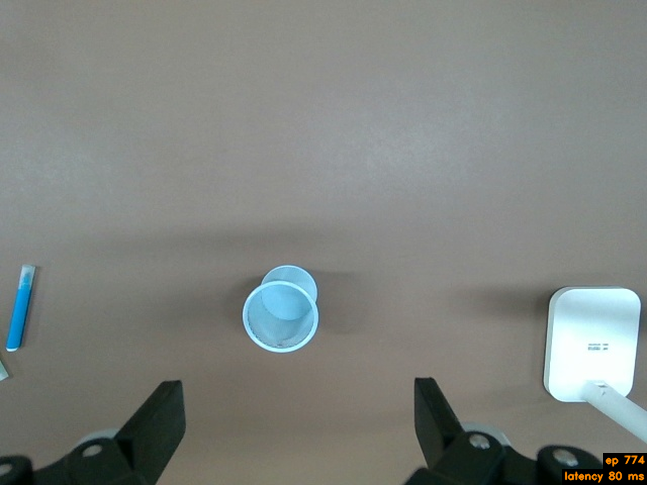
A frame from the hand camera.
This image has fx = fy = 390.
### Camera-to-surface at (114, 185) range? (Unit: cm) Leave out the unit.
54

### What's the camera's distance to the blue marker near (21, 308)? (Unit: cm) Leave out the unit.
56

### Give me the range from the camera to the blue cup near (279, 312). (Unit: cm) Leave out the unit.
56

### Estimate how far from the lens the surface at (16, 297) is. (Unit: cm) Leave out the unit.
57

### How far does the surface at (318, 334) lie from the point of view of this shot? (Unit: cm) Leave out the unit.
57

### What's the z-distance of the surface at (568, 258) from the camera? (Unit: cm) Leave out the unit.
54

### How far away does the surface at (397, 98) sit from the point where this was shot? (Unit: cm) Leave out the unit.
52

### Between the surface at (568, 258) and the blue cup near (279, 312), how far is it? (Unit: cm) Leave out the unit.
41

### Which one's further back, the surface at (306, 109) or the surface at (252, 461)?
surface at (252, 461)

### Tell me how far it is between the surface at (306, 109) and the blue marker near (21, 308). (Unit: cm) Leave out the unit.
50

